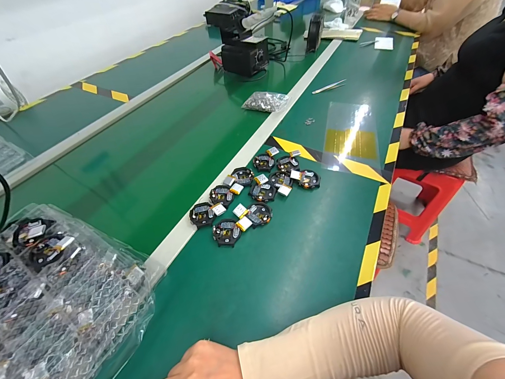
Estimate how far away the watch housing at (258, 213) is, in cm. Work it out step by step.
Edges: (250, 220), (270, 207)
True span ≈ 4.5 cm
Apparent span = √((270 - 250)² + (220 - 207)²) = 24 px
Focal length ≈ 220 px
Depth = focal length × true span / apparent span = 220 × 4.5 / 24 = 41.2 cm
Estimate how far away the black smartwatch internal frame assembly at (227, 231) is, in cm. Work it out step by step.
Edges: (212, 231), (242, 231)
True span ≈ 5.3 cm
Apparent span = 242 - 212 = 30 px
Depth = focal length × true span / apparent span = 220 × 5.3 / 30 = 38.9 cm
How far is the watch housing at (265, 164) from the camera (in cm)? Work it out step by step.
Edges: (252, 162), (274, 162)
True span ≈ 5.0 cm
Apparent span = 274 - 252 = 22 px
Depth = focal length × true span / apparent span = 220 × 5.0 / 22 = 50.0 cm
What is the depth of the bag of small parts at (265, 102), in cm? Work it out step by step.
Edges: (241, 107), (288, 97)
True span ≈ 14.6 cm
Apparent span = √((288 - 241)² + (107 - 97)²) = 48 px
Depth = focal length × true span / apparent span = 220 × 14.6 / 48 = 66.9 cm
